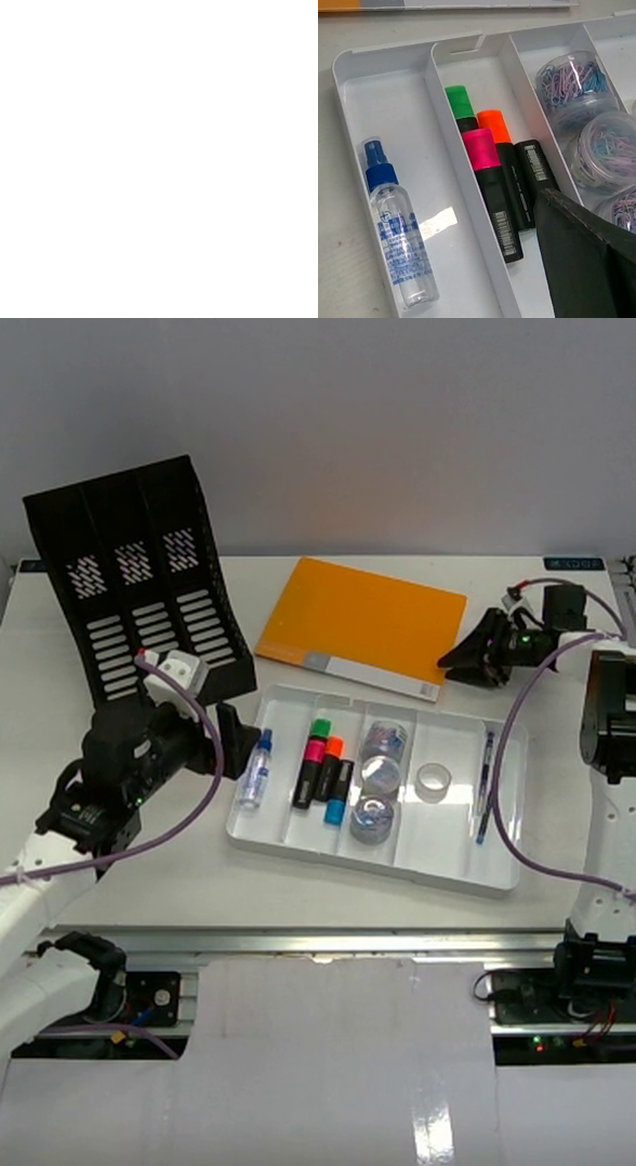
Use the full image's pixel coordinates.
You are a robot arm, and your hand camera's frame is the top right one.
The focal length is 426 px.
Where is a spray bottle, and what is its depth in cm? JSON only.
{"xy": [399, 237], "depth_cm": 30.3}
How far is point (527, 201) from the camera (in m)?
0.34
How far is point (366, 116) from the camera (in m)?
0.36
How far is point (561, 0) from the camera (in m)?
0.44
